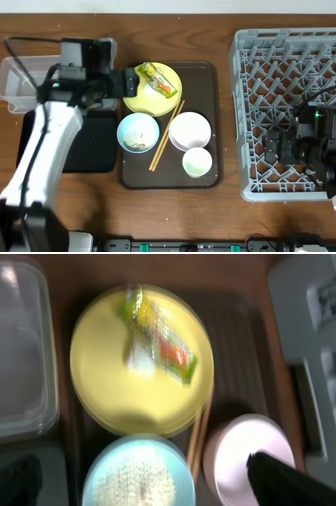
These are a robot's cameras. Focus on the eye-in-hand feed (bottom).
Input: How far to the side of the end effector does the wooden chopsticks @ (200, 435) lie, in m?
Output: right: 0.077 m
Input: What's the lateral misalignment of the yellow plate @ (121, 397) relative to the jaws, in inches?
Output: left: 1.1 in
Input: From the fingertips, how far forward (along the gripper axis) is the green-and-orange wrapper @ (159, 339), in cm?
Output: 20.7 cm
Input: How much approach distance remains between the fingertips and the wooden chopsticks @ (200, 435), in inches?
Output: 7.1 in
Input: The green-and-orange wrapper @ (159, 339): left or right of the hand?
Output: right
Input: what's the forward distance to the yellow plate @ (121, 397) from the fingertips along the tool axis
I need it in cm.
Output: 18.0 cm
